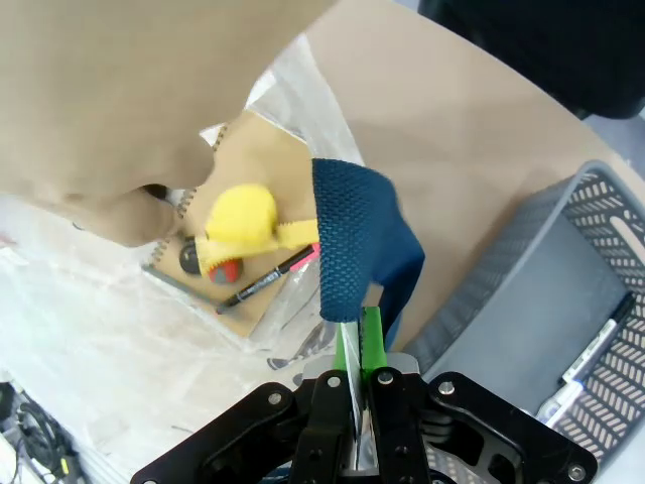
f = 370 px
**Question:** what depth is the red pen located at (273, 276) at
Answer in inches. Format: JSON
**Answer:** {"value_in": 14.2}

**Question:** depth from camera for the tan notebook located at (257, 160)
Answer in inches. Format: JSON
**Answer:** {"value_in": 14.8}

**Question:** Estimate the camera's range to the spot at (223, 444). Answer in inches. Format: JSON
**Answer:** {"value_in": 3.1}

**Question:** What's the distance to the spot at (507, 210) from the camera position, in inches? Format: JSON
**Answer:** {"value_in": 14.0}

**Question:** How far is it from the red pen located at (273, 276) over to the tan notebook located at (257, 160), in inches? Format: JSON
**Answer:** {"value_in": 4.9}

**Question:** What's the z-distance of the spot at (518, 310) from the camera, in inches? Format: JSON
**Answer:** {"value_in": 13.9}

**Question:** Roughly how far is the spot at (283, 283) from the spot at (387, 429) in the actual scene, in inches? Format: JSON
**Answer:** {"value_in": 11.6}

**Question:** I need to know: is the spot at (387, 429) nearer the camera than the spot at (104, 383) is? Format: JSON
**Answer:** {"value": true}

